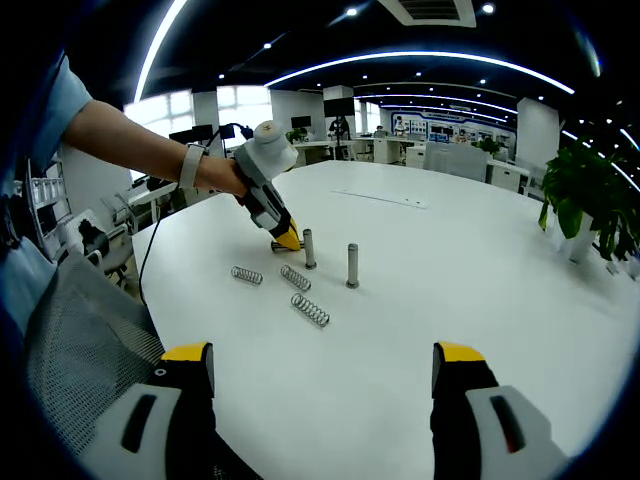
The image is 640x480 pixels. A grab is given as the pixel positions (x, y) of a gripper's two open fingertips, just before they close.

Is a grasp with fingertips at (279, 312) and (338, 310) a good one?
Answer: No

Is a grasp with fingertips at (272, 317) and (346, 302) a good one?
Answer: No

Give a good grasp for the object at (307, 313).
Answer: [[286, 293], [339, 331]]

